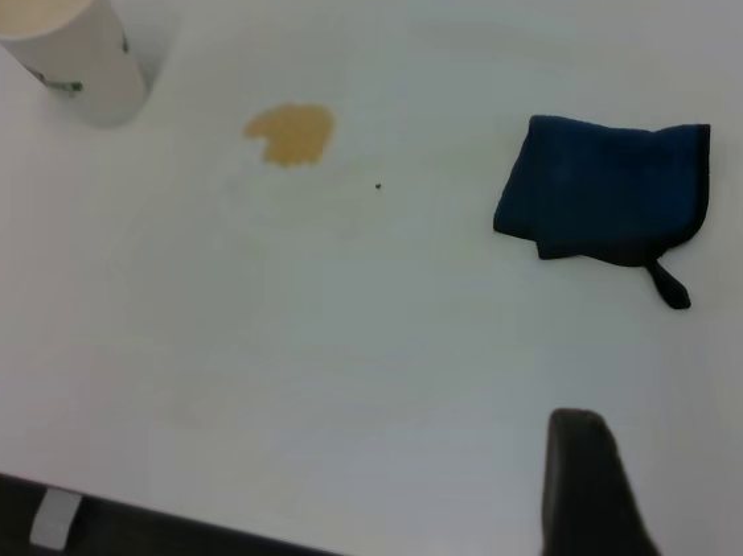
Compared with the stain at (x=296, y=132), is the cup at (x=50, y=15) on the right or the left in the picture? Left
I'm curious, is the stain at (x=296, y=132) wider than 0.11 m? Nope
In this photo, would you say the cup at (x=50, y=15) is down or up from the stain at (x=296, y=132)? Up
